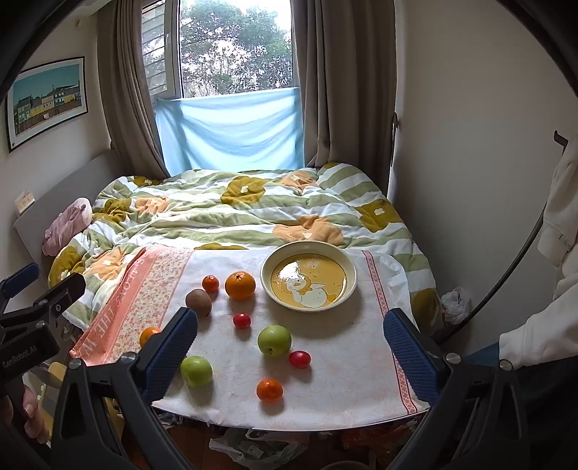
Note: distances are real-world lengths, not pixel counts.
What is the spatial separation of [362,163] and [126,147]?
1.792 metres

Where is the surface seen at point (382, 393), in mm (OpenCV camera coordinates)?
(149, 233, 274)

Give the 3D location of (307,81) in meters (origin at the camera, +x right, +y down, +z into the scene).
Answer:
(0.105, -0.976, 1.040)

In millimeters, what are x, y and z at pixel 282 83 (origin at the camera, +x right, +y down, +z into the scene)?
(-51, -1166, 1264)

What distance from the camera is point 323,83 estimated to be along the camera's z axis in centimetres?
100.3

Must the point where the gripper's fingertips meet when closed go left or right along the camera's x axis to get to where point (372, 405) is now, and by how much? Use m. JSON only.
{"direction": "right", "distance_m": 0.127}

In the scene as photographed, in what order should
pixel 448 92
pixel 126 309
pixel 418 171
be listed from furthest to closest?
pixel 418 171 → pixel 448 92 → pixel 126 309

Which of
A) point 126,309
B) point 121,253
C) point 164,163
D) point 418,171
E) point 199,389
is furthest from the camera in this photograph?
point 164,163

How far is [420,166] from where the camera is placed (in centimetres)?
99.9

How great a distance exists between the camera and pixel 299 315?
0.405 m

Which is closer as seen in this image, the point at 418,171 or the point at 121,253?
the point at 121,253

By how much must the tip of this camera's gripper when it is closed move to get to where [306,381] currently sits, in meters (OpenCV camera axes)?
(0.026, 0.176, 0.175)

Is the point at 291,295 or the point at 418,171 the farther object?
the point at 418,171

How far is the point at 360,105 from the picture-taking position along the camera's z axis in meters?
1.140

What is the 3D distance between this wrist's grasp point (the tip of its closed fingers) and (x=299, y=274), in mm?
352

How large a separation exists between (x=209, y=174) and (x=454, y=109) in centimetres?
139.6

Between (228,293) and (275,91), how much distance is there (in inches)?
57.23

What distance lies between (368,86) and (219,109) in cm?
104.7

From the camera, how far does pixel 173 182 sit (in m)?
1.368

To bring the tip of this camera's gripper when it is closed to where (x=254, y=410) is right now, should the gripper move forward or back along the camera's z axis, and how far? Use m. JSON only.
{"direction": "forward", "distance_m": 0.135}

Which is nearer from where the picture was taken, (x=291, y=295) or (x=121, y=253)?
(x=291, y=295)

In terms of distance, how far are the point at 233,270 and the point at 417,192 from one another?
108.1 cm

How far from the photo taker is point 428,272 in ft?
2.168

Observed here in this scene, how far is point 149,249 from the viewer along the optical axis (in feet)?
1.893

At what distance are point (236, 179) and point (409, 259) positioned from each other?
0.982 metres

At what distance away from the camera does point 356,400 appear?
271 millimetres

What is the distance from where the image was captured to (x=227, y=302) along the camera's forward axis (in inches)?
17.01
